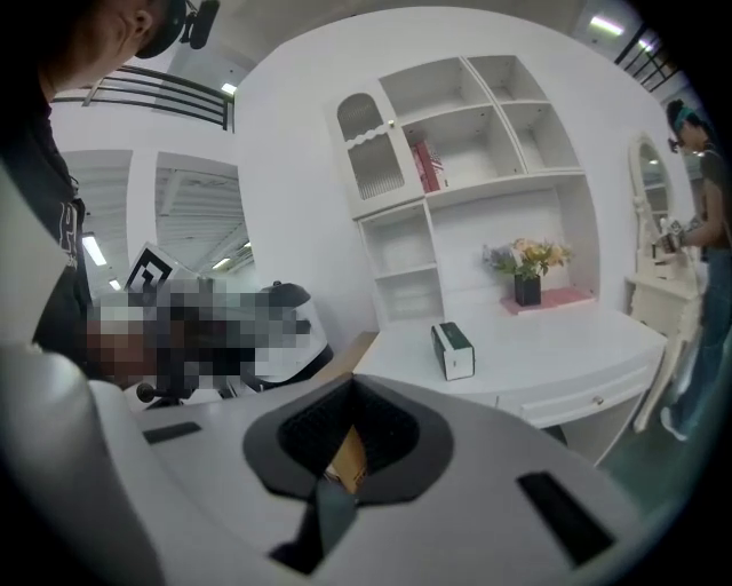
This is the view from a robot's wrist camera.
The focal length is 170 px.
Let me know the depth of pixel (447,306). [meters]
Roughly 0.641 meters.
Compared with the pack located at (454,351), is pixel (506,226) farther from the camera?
Yes.
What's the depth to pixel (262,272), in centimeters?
Roughly 141.3 centimeters.
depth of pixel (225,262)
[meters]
Roughly 4.351 meters.
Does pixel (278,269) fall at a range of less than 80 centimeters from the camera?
No.
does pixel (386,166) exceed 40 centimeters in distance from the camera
Yes.
